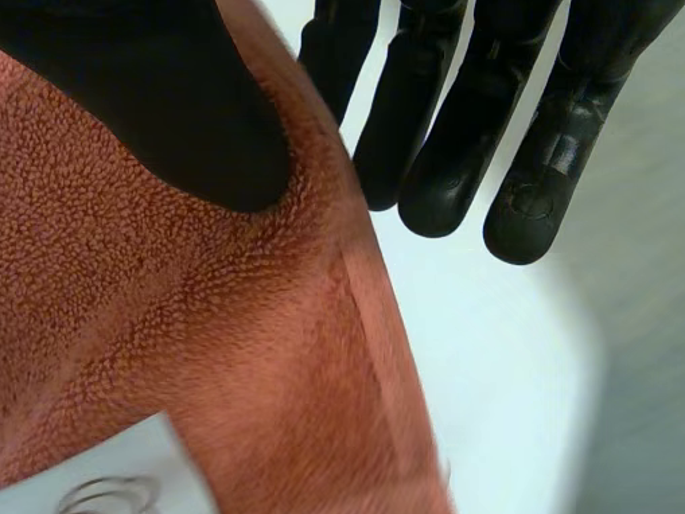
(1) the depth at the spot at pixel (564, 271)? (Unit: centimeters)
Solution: approx. 60.7 centimeters
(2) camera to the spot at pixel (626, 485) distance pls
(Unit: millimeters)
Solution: approx. 593 millimeters
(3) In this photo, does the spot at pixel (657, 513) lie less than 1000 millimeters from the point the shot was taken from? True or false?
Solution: true
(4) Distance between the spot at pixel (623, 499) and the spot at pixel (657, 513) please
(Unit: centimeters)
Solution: approx. 6.8 centimeters
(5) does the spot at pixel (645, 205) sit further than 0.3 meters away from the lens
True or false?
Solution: true
